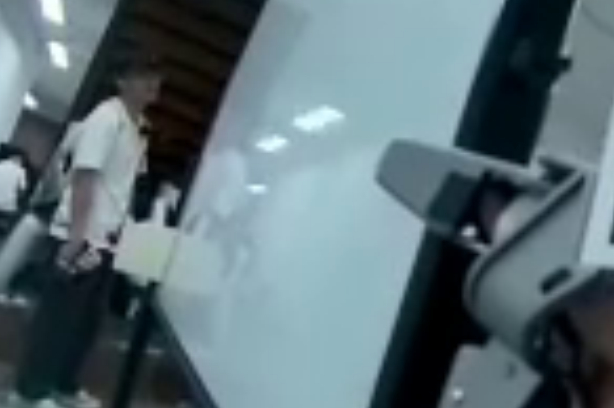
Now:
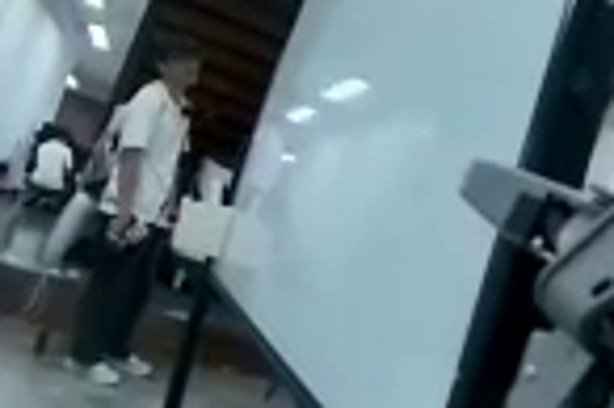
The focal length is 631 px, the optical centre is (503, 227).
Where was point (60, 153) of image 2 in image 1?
[14, 174]
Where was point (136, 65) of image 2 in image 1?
[95, 82]
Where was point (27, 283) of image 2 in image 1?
out of view
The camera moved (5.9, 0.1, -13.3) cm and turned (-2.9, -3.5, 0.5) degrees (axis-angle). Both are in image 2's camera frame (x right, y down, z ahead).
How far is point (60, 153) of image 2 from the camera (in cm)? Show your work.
Match in image 1: (14, 174)
Lens distortion: too large to triangulate
Depth ≈ 522.1 cm
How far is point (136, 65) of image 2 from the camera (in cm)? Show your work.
Match in image 1: (95, 82)
Lens distortion: too large to triangulate
Depth ≈ 413.7 cm
